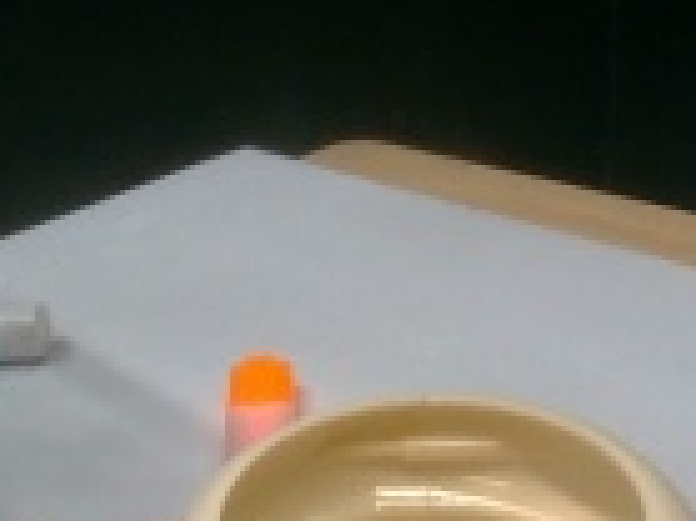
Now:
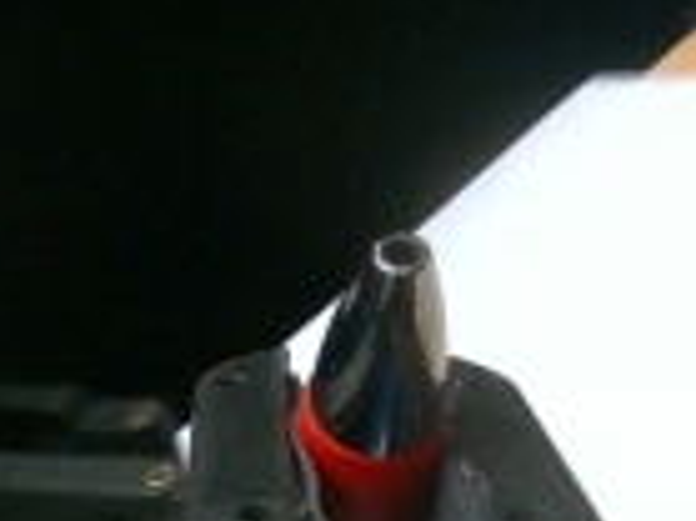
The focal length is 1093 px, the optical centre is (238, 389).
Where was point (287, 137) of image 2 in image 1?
[4, 138]
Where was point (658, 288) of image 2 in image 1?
[224, 292]
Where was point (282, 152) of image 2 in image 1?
out of view
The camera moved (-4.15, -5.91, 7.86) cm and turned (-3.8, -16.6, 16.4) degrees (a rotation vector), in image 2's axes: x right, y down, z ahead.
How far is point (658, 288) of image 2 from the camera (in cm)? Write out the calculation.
Same point in image 1: (224, 292)
Lens distortion: small
Corrected for the turn = (224, 292) rotated by (3.8, 16.6, -16.4) degrees = (506, 176)
Shift in x = 506 - 658 = -152 px
Pixels from centre = 506 - 238 = 268 px
Depth = (focal length × move right - pixels from centre × move ahead) / shift = (1093 × (-4.15) - 268 × 7.86) / (-152) = (-4535.95 - 2106.48) / (-152) = -6642.43 / (-152) = 43.7 cm
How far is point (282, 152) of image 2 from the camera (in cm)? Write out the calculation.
Same point in image 1: out of view, so can't triangulate
Depth ≈ 113.0 cm
